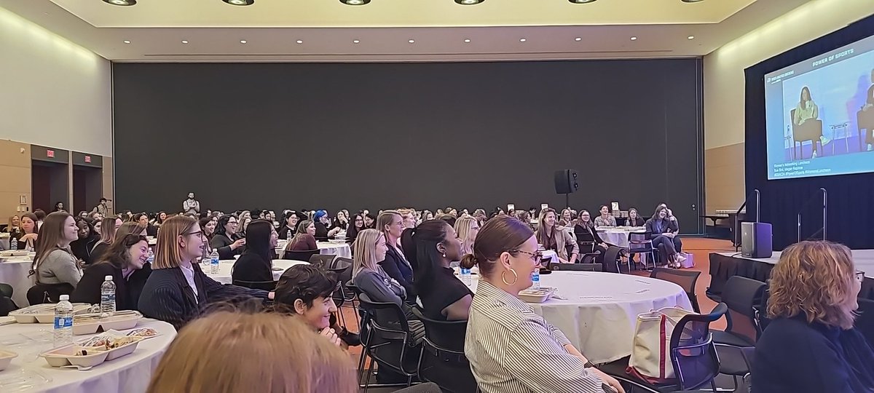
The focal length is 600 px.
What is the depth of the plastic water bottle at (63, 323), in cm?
269.6
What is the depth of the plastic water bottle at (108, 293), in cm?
332.2
